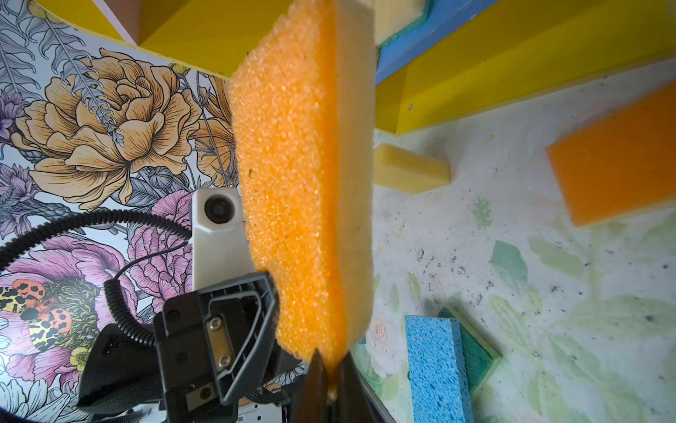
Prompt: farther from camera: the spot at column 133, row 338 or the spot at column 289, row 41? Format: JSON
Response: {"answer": "spot at column 133, row 338"}

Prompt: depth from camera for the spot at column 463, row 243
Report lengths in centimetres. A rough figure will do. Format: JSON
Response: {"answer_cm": 29}

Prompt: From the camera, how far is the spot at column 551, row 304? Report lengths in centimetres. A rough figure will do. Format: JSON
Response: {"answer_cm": 21}

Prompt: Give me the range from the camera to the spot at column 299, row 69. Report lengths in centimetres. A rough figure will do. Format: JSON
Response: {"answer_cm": 7}

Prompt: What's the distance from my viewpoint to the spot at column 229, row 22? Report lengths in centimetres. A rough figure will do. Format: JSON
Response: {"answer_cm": 32}

